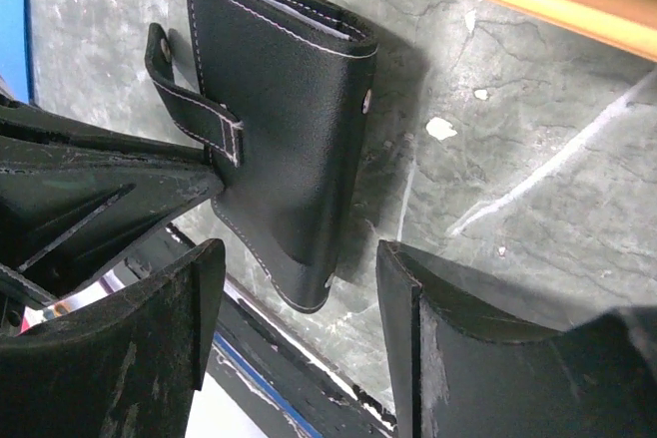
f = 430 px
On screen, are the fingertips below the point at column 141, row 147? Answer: Yep.
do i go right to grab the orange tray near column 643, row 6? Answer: Yep.
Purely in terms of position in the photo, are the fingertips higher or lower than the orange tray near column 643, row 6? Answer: Lower.
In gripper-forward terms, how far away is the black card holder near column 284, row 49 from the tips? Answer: Around 2.5 cm.
